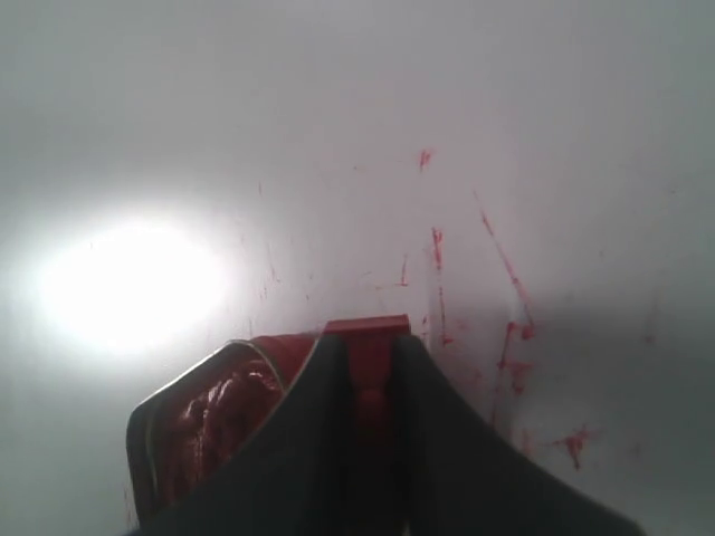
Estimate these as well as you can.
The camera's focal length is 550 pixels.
Q: Looking at this photo, what's the depth of the ink tin at 207,419 (centimetres)? A rough figure will do.
A: Approx. 21 centimetres
Q: What depth would a depth sensor at the camera report for the point at 47,259 (centimetres)? A rough figure will do.
A: Approx. 38 centimetres
Q: Compared with the point at 366,402, is the point at 419,482 closer to the camera?
A: Yes
Q: Please compute the straight-line distance between the ink tin at 207,419 and the point at 218,217. Report lengths in centimetres. A rough figure will do.
A: Approx. 8 centimetres
Q: Depth of the point at 218,217 from the viewer (centimetres)? A rough figure will do.
A: Approx. 24 centimetres
Q: Is the point at 592,461 out past 20 centimetres from the camera?
A: No
